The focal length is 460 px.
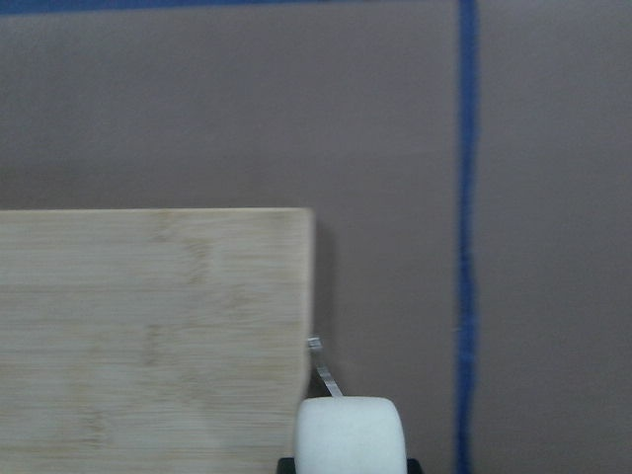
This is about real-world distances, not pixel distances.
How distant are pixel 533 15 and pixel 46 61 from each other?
25.6 cm

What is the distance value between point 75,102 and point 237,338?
5.93 inches

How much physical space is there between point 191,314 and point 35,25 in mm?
177

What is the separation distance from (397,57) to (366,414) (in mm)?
177

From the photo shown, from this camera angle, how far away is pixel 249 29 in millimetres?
241

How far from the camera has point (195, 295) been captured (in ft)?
0.710

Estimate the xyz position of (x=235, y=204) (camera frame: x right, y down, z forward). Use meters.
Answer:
(-0.041, -0.018, 0.235)

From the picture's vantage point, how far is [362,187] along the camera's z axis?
235 mm

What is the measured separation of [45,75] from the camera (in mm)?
242

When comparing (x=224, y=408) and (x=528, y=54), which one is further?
(x=528, y=54)

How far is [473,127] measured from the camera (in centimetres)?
23.5

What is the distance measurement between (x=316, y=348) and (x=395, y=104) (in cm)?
13.0

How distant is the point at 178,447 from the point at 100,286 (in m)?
0.084

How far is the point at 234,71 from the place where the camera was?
0.787ft

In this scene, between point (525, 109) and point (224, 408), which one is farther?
point (525, 109)

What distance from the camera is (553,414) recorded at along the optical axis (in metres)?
0.226

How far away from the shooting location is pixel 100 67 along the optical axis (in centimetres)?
24.1

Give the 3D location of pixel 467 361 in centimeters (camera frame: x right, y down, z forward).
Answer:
(7.5, 6.1, 22.8)

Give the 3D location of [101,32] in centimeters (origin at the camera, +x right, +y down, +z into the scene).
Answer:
(-11.4, -11.0, 24.2)

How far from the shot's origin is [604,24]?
0.235 m
